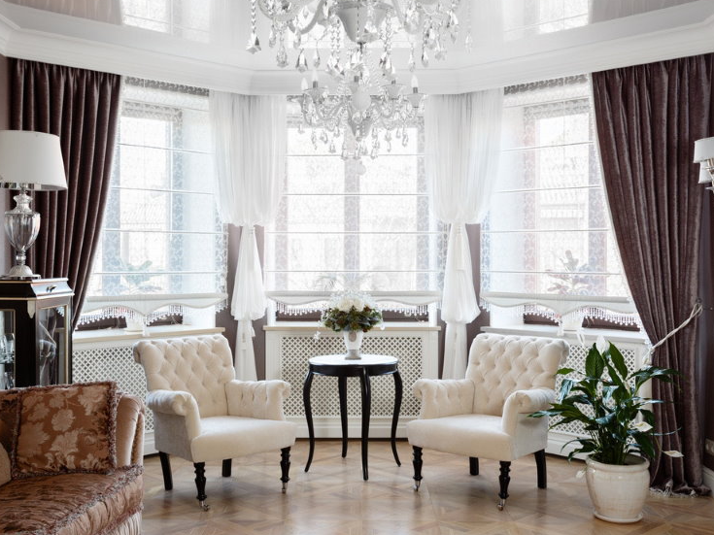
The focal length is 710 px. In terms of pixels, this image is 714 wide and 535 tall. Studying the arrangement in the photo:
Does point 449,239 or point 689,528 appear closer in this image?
point 689,528

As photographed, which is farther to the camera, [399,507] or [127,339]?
[127,339]

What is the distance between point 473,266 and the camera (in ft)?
17.8

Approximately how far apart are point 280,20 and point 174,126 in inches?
110

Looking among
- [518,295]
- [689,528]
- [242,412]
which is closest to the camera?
[689,528]

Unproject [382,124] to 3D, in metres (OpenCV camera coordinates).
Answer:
(0.13, -0.73, 3.62)

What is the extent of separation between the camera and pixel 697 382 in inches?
170

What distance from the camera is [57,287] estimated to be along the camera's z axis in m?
3.97

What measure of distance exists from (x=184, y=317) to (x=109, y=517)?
103 inches

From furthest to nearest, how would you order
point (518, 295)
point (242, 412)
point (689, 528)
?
point (518, 295) → point (242, 412) → point (689, 528)

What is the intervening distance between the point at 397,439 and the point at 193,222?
2.25 meters

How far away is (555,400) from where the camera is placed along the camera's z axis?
4.13 metres

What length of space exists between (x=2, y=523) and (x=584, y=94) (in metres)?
4.30

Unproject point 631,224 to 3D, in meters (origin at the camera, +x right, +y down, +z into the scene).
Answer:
(1.73, -0.27, 4.50)

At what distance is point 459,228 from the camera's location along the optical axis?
209 inches

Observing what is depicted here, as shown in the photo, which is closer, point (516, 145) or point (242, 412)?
point (242, 412)

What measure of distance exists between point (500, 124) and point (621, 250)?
133 centimetres

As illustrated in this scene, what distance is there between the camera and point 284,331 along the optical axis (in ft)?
17.6

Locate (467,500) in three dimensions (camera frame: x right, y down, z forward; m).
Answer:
(0.63, 1.33, 4.07)

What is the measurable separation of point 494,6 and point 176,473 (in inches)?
141

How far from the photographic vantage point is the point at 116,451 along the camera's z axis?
3142mm

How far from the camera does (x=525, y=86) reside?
517cm

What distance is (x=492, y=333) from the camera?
5.09m
